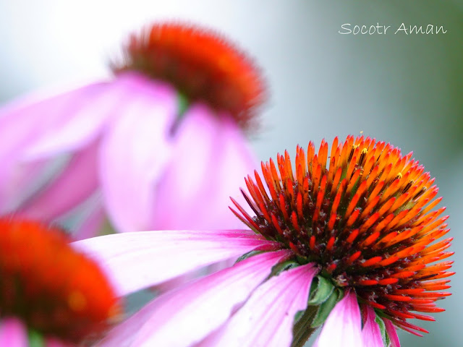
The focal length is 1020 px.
Operator: Depth to the red spiky disc floret at pixel x=358, y=223, please. [mm] Answer in a sentence.
Robot: From the lens, the red spiky disc floret at pixel x=358, y=223 is about 172 millimeters away.
Operator: What distance separates the red spiky disc floret at pixel x=358, y=223 from the pink petal at pixel x=166, y=254? [mm] Answer in a sentence.
Robot: Measured in 3D, the distance from the red spiky disc floret at pixel x=358, y=223 to the pink petal at pixel x=166, y=254 is 36 millimeters.
Operator: Please estimate how far point x=315, y=265 lies from the green sepal at pixel x=326, y=307. [mm] Answer in a sentence.
Robot: A straight line from point x=315, y=265 to the green sepal at pixel x=326, y=307 would be 10 millimeters long.
Operator: Give an estimate of the distance between point x=131, y=283 and point x=401, y=186. [mm] Answer in a sentence.
Robot: The actual distance between point x=131, y=283 and point x=401, y=186 is close to 57 millimeters.
Operator: How far does the pink petal at pixel x=166, y=254 lie from the point of view of this shot? [mm] Answer in a sentence.
Robot: From the lens, the pink petal at pixel x=166, y=254 is about 154 millimeters away.
Operator: From this vantage point, how far off is the green sepal at pixel x=326, y=307? [mm] Answer in a sentence.
Robot: From the lens, the green sepal at pixel x=326, y=307 is about 156 millimeters away.
Operator: Point x=401, y=186 or point x=131, y=243, which one's closer? Answer in a sentence.
Robot: Comparing point x=131, y=243 and point x=401, y=186, the smaller distance from the camera belongs to point x=131, y=243.
